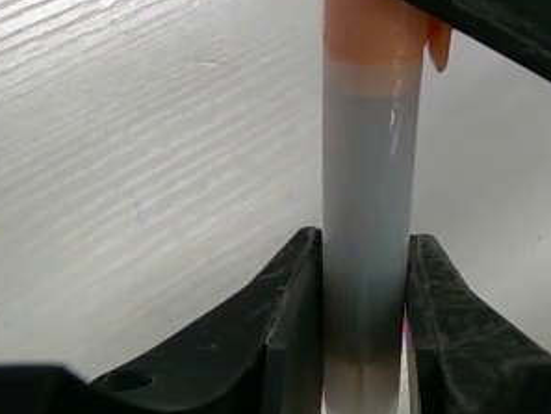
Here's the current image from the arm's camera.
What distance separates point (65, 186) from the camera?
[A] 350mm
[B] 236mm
B
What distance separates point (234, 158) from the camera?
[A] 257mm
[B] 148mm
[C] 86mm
A
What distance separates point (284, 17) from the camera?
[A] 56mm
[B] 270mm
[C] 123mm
B
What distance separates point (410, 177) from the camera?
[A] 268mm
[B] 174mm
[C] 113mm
C
